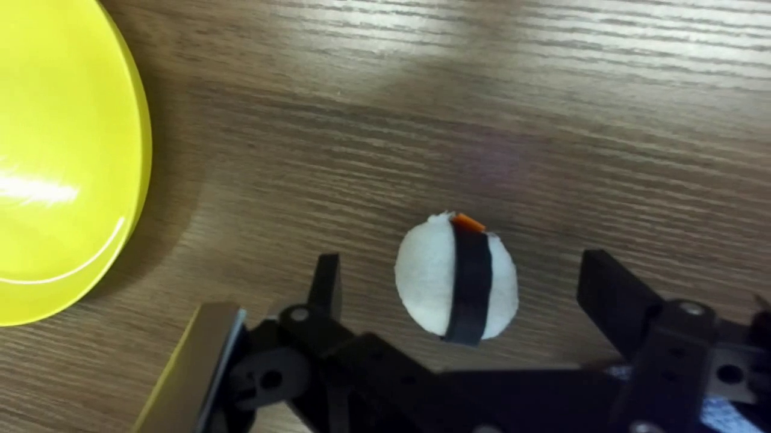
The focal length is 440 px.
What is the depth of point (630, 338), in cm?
13.1
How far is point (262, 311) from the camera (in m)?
0.205
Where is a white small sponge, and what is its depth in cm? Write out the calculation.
Pixel: (425, 276)
Opposite edges: (420, 224), (495, 336)
Apparent size = sqrt((495 - 420)^2 + (336 - 224)^2) = 135 px
Real size ≈ 4.8 cm
Depth = focal length * real size / apparent size = 440 * 4.8 / 135 = 15.6 cm
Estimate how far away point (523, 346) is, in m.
0.185
